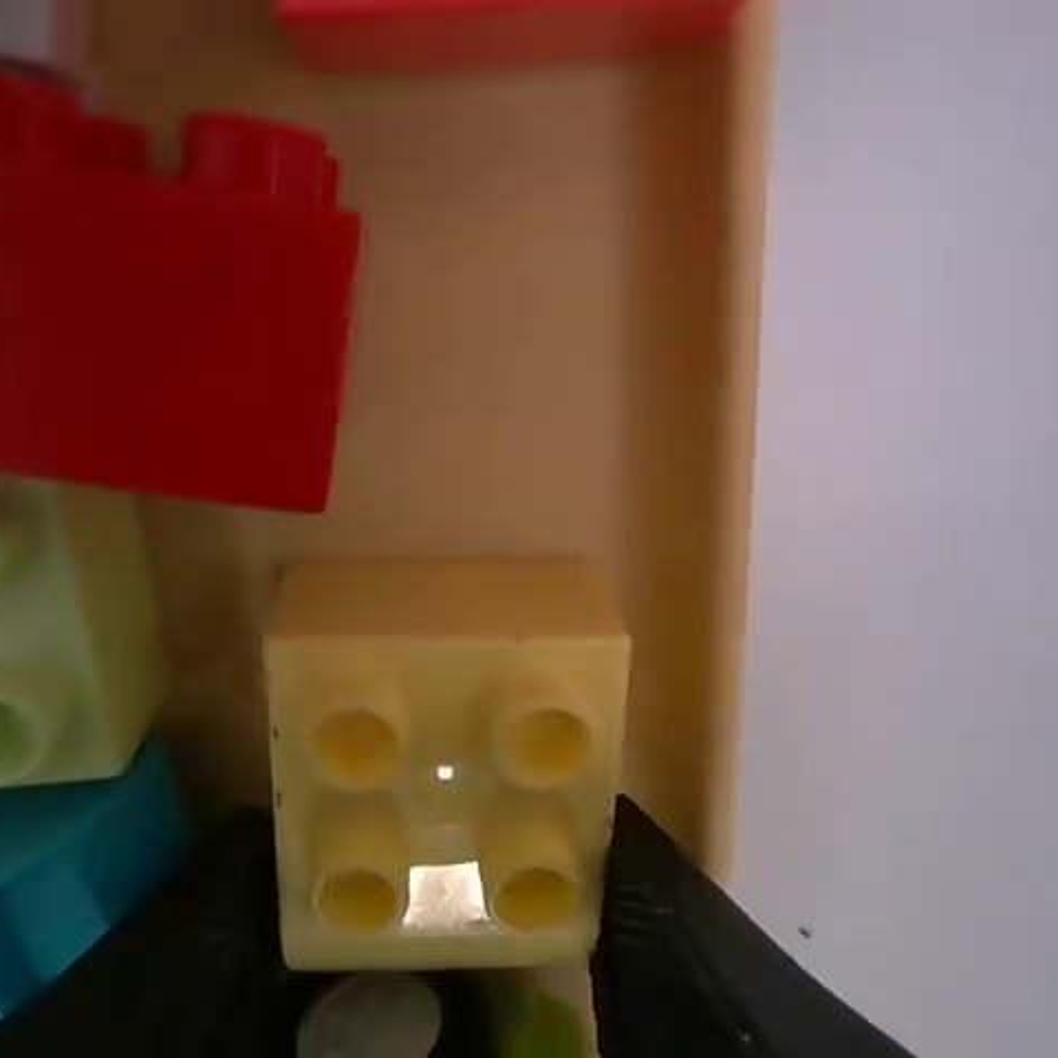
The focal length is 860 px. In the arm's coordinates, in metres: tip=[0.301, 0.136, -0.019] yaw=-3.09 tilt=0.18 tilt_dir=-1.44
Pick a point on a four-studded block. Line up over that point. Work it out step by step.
Four-studded block: pixel (450, 803)
Where the gripper would land: (433, 849)
Error right in the picture: about 0.002 m
Error up in the picture: about 0.015 m
Picture right, in the arm's axes = (cos(yaw), sin(yaw)) = (cos(-3.09), sin(-3.09)) = (-0.999, -0.052)
Picture up, in the arm's axes = (-sin(yaw), cos(yaw)) = (0.052, -0.999)
Move = error right * picture right + error up * picture up = 0.002 * (-0.999, -0.052) + 0.015 * (0.052, -0.999) = (-0.001, -0.015) m
New position = tip + move = (0.301, 0.136) + (-0.001, -0.015) = (0.300, 0.121) m
Length of the move = sqrt((-0.001)^2 + (-0.015)^2) = 0.015 m
Lined up before the move (within 0.02 m)? 0.015 < 0.02, so yes
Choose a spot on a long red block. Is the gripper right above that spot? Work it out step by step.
Long red block: pixel (38, 320)
Where the gripper would land: (433, 849)
Error right in the picture: about -0.025 m
Error up in the picture: about 0.058 m
Picture right, in the arm's axes = (cos(yaw), sin(yaw)) = (cos(-3.09), sin(-3.09)) = (-0.999, -0.052)
Picture up, in the arm's axes = (-sin(yaw), cos(yaw)) = (0.052, -0.999)
Move = error right * picture right + error up * picture up = -0.025 * (-0.999, -0.052) + 0.058 * (0.052, -0.999) = (0.028, -0.057) m
New position = tip + move = (0.301, 0.136) + (0.028, -0.057) = (0.329, 0.079) m
Length of the move = sqrt(0.028^2 + (-0.057)^2) = 0.064 m
Lined up (within 0.02 m)? 0.064 >= 0.02, so no
